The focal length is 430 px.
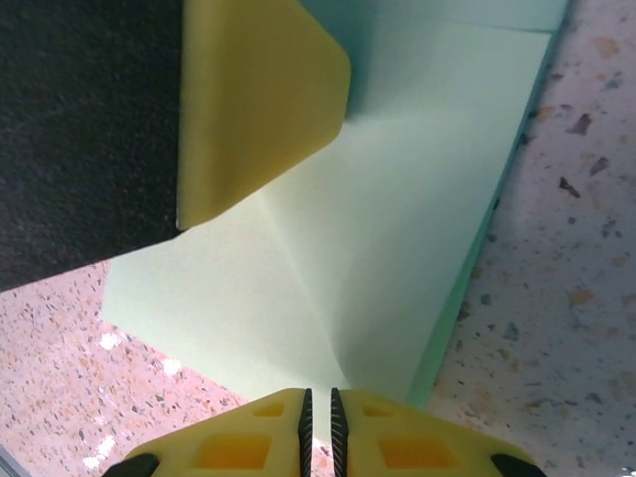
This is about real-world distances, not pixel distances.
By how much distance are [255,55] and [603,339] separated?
0.242 ft

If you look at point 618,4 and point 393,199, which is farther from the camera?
point 393,199

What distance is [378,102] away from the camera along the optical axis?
0.279ft

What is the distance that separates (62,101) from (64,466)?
0.217 meters

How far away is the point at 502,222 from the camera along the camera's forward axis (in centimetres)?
7.9

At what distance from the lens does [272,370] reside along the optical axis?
115 millimetres

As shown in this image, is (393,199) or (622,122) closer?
(622,122)

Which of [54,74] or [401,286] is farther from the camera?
[401,286]

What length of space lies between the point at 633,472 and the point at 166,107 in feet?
0.323

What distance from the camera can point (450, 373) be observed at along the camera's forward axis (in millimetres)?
90

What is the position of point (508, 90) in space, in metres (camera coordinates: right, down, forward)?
(0.032, -0.025, 0.073)

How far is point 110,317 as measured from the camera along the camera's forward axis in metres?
0.150

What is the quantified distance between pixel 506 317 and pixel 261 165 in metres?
0.055

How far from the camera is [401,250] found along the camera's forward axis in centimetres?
8.9

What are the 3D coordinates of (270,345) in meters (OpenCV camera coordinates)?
(-0.013, 0.028, 0.113)

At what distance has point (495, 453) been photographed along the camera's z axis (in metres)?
0.062

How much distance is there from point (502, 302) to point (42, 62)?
8.0 cm

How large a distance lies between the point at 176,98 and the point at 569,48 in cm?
6.1

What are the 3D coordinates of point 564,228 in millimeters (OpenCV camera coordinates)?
(42, -2, 74)

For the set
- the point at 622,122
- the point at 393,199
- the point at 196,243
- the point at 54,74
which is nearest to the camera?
the point at 54,74

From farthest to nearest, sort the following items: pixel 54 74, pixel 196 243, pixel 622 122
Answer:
pixel 196 243 > pixel 622 122 > pixel 54 74

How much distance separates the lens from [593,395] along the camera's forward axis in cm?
7.7

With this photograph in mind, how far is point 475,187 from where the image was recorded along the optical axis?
0.260 ft
